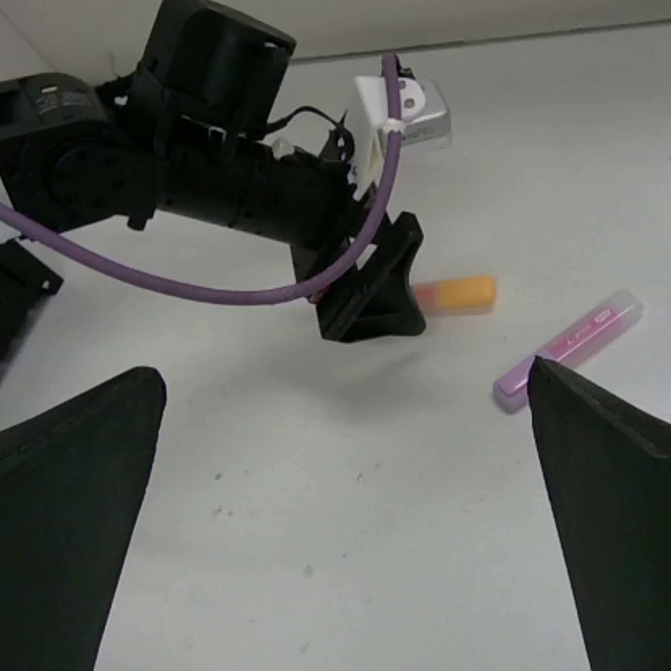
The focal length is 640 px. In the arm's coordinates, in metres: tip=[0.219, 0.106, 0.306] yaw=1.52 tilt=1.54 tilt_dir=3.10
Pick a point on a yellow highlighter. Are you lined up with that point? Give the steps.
Yellow highlighter: at (455, 296)
Where the gripper would land if lowered vertically: (530, 618)
Offset right in the image ≈ -0.018 m
Offset up in the image ≈ 0.220 m
Image right, in the arm's axes = (cos(yaw), sin(yaw)) = (cos(1.52), sin(1.52)) = (0.051, 0.999)
Image up, in the arm's axes = (-sin(yaw), cos(yaw)) = (-0.999, 0.051)
Move = offset right × image right + offset up × image up = -0.018 × (0.051, 0.999) + 0.220 × (-0.999, 0.051) = (-0.221, -0.007) m
Goal = tip + move = (0.219, 0.106) + (-0.221, -0.007) = (-0.002, 0.099) m
Distance to move = √((-0.221)² + (-0.007)²) = 0.221 m
Lined up (within 0.02 m)? 0.221 ≥ 0.02, so no
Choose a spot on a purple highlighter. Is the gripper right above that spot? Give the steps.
Purple highlighter: at (616, 314)
Where the gripper would land if lowered vertically: (530, 618)
Offset right in the image ≈ 0.091 m
Offset up in the image ≈ 0.180 m
Image right, in the arm's axes = (cos(yaw), sin(yaw)) = (cos(1.52), sin(1.52)) = (0.051, 0.999)
Image up, in the arm's axes = (-sin(yaw), cos(yaw)) = (-0.999, 0.051)
Move = offset right × image right + offset up × image up = 0.091 × (0.051, 0.999) + 0.180 × (-0.999, 0.051) = (-0.175, 0.100) m
Goal = tip + move = (0.219, 0.106) + (-0.175, 0.100) = (0.044, 0.206) m
Distance to move = √((-0.175)² + 0.100²) = 0.202 m
Lined up (within 0.02 m)? 0.202 ≥ 0.02, so no
